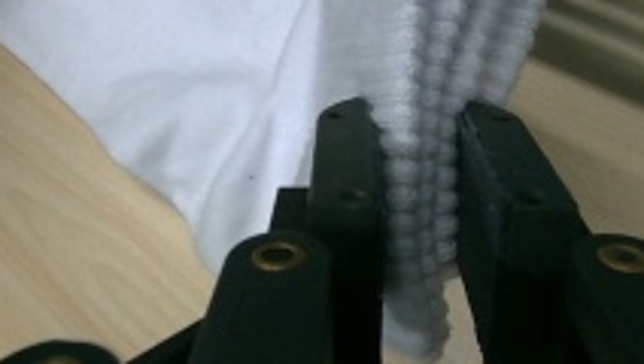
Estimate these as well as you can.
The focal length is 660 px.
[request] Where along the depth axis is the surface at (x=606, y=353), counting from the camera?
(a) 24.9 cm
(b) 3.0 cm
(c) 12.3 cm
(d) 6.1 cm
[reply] d
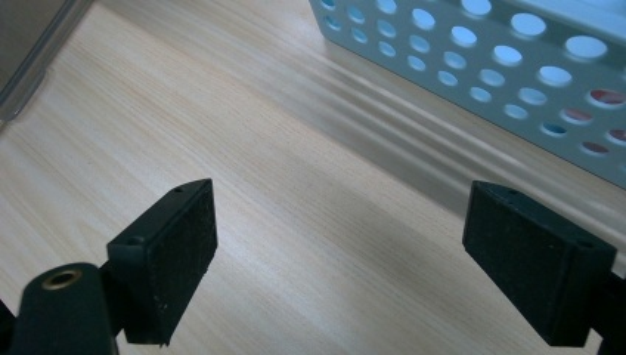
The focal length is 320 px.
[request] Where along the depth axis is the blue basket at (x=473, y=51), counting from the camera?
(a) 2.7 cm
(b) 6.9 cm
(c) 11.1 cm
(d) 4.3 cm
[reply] c
